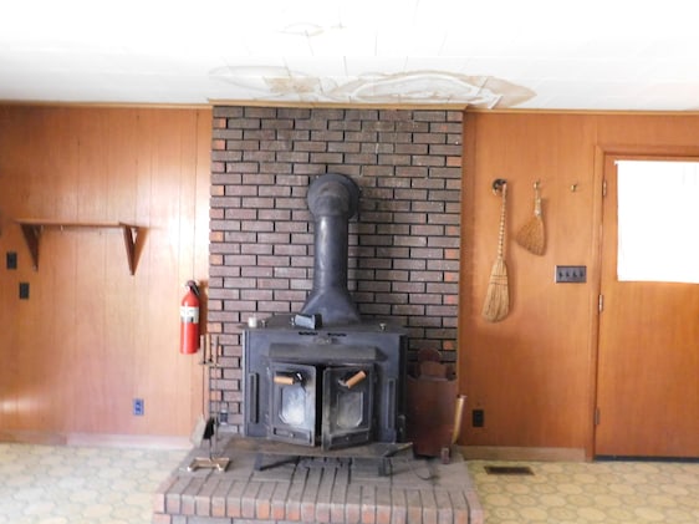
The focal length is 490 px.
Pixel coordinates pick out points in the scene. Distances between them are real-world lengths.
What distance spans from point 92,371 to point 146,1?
2179 millimetres

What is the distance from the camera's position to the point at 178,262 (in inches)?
118

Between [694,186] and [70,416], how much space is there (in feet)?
13.1

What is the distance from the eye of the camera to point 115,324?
118 inches

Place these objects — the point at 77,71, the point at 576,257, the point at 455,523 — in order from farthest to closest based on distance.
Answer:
the point at 576,257 → the point at 77,71 → the point at 455,523

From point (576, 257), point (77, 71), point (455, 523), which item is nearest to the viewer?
point (455, 523)

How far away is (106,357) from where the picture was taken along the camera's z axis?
2.99 meters

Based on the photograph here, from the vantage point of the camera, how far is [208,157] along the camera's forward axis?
2981mm

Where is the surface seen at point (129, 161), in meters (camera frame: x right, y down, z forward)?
(-1.33, -0.61, 2.99)

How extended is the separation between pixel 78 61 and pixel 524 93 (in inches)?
88.5

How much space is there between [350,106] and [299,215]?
688 mm

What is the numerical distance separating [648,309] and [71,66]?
11.2 ft

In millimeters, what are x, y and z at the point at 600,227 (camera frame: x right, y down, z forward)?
(1476, -205, 2913)

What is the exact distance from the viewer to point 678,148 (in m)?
2.90

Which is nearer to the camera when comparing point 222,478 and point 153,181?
point 222,478

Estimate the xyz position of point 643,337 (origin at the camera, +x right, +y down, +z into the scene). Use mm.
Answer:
(1741, 449, 2925)

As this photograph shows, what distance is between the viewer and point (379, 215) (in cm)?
285

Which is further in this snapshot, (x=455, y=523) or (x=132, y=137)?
(x=132, y=137)

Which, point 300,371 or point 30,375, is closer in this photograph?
point 300,371

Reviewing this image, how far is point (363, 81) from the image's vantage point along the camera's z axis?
2.49m

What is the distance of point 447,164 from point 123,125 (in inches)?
76.7

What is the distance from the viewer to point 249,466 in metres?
2.44

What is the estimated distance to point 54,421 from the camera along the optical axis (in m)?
3.01
